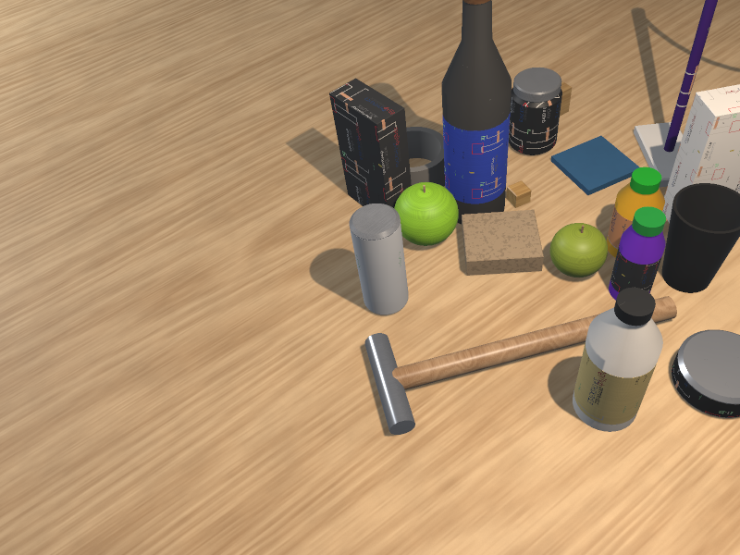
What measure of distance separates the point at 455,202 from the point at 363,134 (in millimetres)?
137

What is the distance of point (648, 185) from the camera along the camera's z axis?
705 millimetres

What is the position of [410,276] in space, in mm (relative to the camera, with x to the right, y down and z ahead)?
(49, -2, 806)

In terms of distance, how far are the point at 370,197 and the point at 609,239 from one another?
0.296 m

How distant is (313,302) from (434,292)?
0.145 metres

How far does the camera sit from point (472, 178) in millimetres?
785

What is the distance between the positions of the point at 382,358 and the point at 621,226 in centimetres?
30.9

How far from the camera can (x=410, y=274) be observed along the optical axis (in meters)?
0.807

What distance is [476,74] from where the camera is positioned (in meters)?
0.692

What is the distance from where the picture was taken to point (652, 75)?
100.9cm

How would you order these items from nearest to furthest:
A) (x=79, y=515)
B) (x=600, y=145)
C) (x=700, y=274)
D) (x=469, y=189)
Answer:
(x=79, y=515) < (x=700, y=274) < (x=469, y=189) < (x=600, y=145)

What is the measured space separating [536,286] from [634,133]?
1.018ft

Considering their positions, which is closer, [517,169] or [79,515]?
[79,515]

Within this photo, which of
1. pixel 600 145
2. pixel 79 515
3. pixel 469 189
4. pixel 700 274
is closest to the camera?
pixel 79 515

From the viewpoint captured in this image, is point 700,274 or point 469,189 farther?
point 469,189

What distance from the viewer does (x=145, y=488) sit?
2.181 ft

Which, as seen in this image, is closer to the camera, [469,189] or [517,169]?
[469,189]

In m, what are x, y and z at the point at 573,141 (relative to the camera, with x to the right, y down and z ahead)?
(0.285, -0.189, 0.930)

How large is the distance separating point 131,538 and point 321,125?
0.637m

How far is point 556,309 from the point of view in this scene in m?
0.750

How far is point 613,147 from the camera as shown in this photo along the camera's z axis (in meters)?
0.900

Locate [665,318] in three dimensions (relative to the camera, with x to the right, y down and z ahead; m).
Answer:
(0.315, 0.044, 0.709)

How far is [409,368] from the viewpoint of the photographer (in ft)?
2.267
